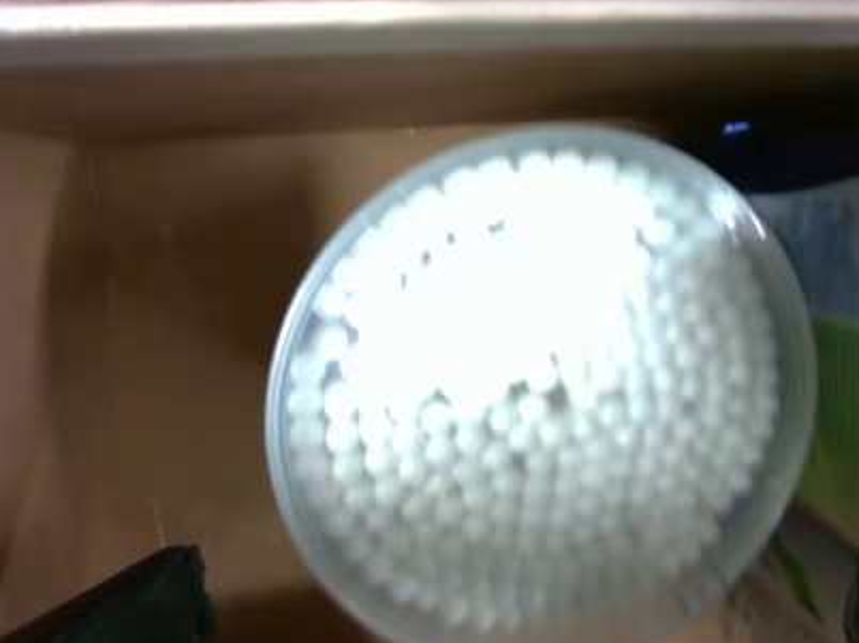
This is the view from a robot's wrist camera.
Operator: vertical distance from gripper axis to the box seen at [118, 154] (end-effector frame)?
Robot: It's 0.042 metres up.
Operator: In the direction the gripper is pointing, how far off is the box seen at [118, 154]?
Robot: Roughly 0.079 metres.
Operator: How far left or right should I steer the arm to line up with the box seen at [118, 154]?
Robot: About 0.088 metres to the left.
